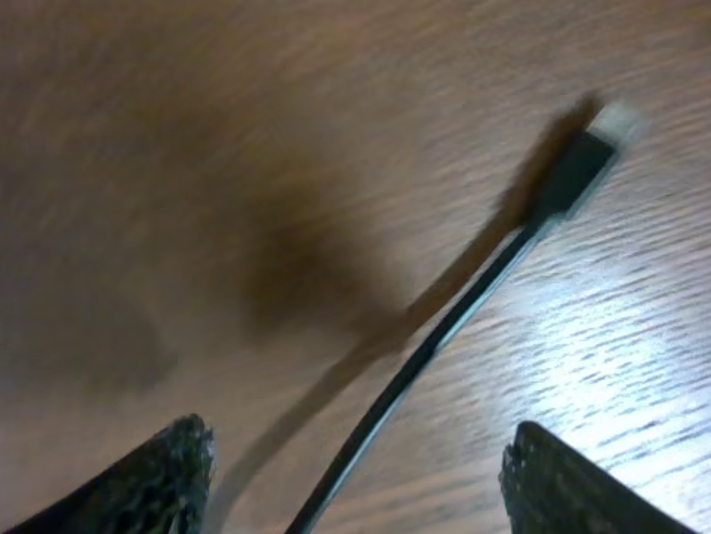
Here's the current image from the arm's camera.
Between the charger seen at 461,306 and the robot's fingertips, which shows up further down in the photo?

the robot's fingertips

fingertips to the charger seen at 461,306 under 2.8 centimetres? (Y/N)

N

